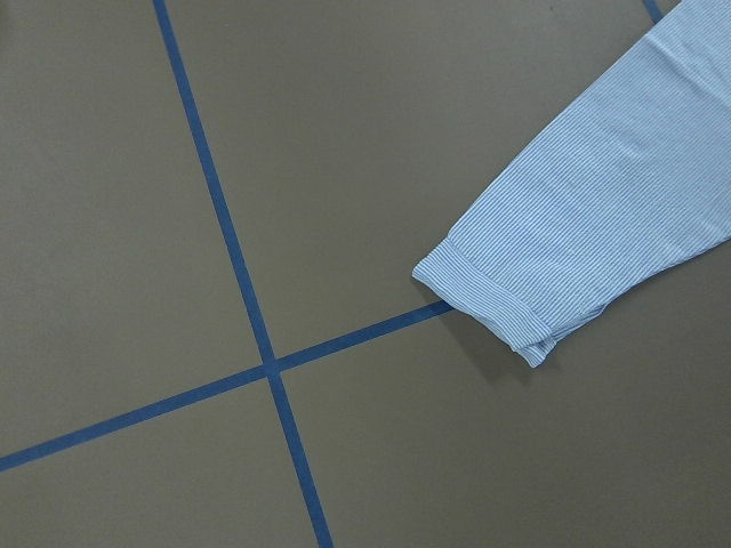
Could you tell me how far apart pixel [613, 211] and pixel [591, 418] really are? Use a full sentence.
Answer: From pixel [613, 211] to pixel [591, 418] it is 6.2 inches.
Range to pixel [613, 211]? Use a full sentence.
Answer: In this image, the depth of pixel [613, 211] is roughly 16.2 inches.
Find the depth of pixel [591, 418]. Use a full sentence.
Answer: The depth of pixel [591, 418] is 15.1 inches.
